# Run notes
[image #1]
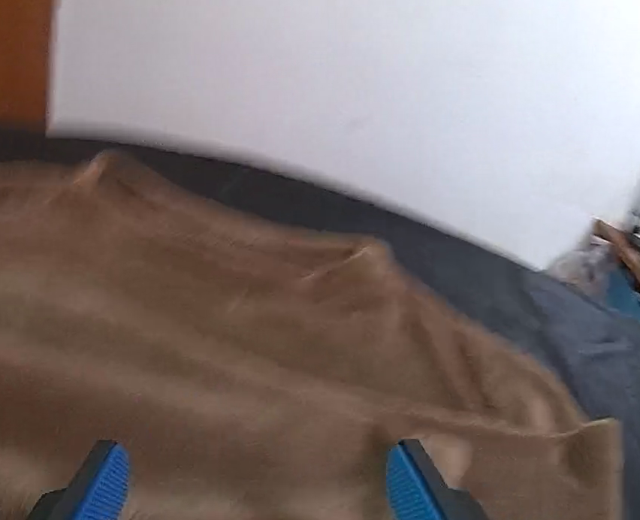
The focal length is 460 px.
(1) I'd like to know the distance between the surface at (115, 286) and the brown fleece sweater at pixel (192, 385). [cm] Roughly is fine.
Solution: 9 cm
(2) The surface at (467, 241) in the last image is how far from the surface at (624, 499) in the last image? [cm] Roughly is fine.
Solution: 33 cm
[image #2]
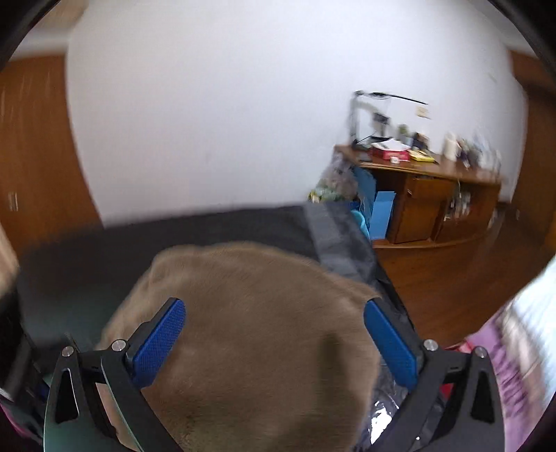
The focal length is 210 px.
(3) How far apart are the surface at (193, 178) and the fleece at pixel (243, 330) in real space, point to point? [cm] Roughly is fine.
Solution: 160 cm
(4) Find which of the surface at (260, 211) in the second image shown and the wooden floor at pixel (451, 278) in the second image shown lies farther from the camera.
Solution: the wooden floor at pixel (451, 278) in the second image shown
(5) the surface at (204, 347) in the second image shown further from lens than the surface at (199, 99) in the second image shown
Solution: no
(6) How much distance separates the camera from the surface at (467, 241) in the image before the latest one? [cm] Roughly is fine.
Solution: 51 cm
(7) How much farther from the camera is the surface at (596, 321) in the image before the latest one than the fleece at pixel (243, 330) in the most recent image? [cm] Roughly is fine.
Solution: 30 cm
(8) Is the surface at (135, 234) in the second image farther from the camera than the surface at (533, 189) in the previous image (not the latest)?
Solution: no
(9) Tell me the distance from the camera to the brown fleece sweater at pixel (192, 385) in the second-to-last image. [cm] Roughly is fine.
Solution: 22 cm
